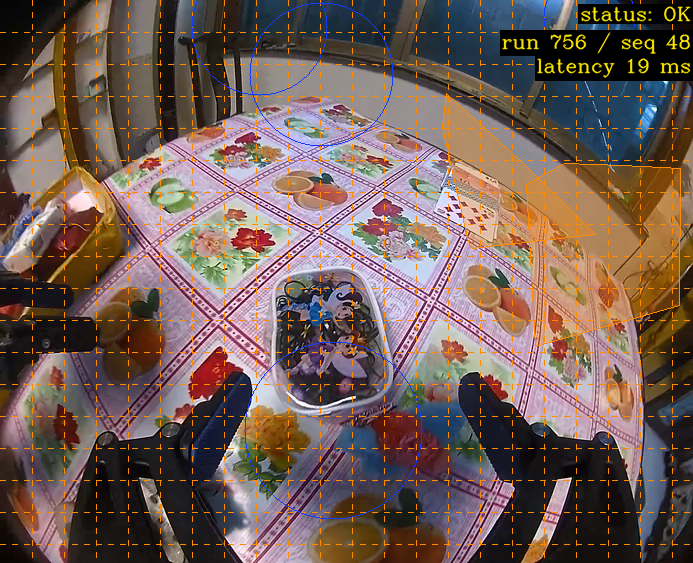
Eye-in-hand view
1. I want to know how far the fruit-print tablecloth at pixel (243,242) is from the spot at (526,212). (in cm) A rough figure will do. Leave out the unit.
45
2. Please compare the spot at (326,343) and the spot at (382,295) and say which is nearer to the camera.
spot at (326,343)
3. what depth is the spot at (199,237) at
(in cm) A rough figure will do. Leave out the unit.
22
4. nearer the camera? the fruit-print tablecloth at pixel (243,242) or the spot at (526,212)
fruit-print tablecloth at pixel (243,242)
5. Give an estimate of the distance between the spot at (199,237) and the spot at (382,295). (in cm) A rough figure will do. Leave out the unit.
18
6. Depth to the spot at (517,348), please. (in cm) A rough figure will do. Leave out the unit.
22
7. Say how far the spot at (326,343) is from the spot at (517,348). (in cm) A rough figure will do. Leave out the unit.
18
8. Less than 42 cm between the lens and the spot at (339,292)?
yes
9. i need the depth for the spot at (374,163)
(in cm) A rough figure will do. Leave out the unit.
36
